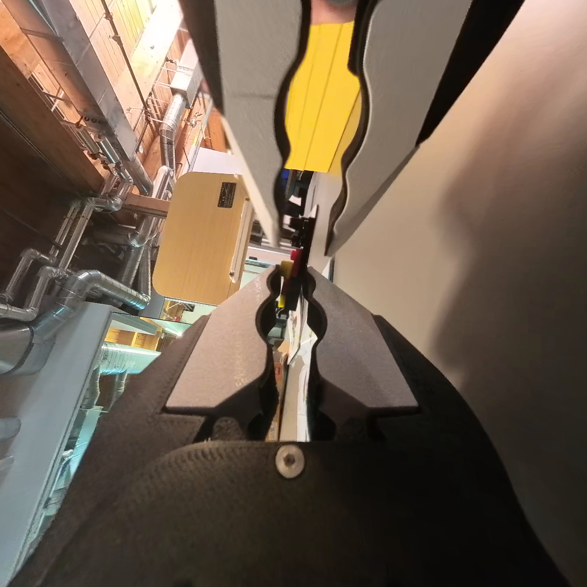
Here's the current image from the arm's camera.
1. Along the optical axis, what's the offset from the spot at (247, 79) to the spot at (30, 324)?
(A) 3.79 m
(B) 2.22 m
(B) 2.22 m
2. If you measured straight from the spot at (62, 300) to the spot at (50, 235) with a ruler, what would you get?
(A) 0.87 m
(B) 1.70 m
(A) 0.87 m
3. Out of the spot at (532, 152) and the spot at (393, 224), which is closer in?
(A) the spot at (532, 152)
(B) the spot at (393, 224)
(A) the spot at (532, 152)
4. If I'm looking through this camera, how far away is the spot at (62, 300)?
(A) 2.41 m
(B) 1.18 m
(A) 2.41 m
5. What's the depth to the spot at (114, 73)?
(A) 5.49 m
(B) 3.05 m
(B) 3.05 m
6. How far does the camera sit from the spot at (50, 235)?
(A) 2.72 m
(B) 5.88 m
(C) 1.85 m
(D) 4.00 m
(A) 2.72 m
